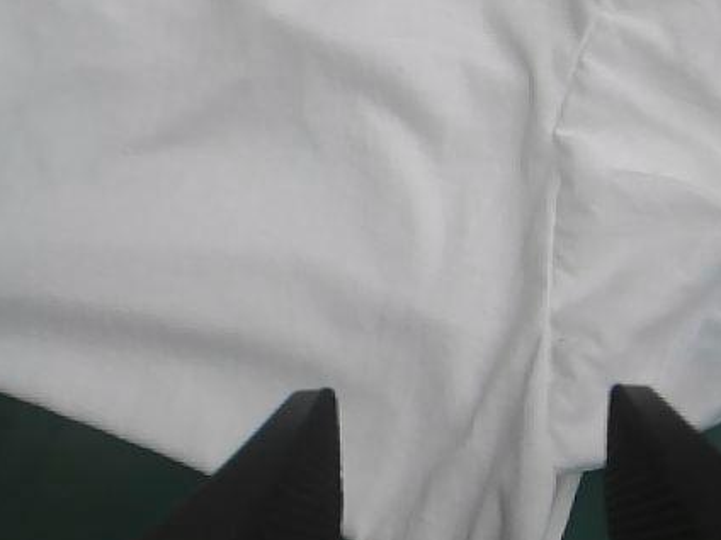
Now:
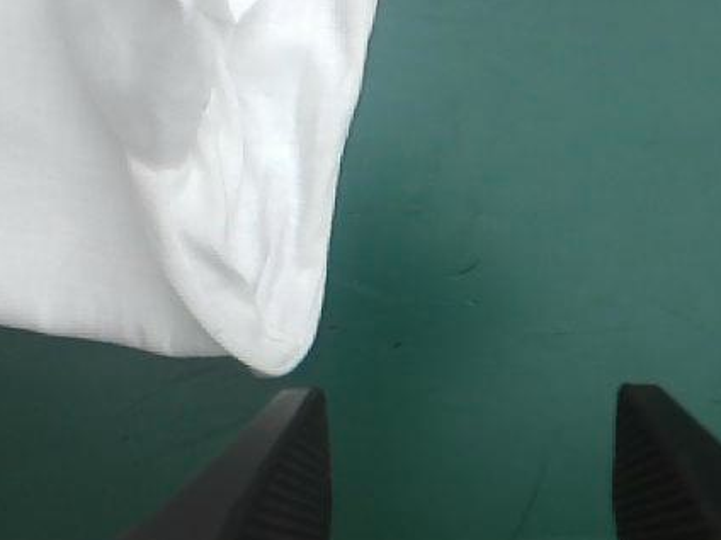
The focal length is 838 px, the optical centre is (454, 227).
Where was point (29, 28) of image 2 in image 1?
[389, 325]
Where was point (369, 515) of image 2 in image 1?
out of view
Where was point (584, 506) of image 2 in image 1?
out of view
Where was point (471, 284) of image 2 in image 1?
out of view
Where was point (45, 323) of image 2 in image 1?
[354, 536]
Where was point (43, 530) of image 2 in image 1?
out of view
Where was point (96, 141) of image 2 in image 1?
[415, 411]
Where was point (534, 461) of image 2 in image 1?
out of view
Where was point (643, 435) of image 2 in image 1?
on the gripper
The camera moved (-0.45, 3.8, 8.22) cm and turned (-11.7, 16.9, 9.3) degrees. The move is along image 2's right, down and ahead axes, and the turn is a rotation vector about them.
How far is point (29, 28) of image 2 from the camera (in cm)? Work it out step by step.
Same point in image 1: (389, 325)
Lens distortion: small
Corrected for the turn = (389, 325) rotated by (11.7, -16.9, -9.3) degrees = (132, 185)
Parallax in y = 185 - 28 = 157 px
Pixels from centre = 185 - 227 = -42 px
Depth = (focal length × move down - pixels from centre × move ahead) / parallax = (838 × 3.8 - (-42) × 8.22) / 157 = (3184.4 - (-345.24)) / 157 = 3529.64 / 157 = 22.5 cm
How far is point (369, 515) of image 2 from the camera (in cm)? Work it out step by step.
Same point in image 1: out of view, so can't triangulate
Estimated depth ≈ 25.0 cm
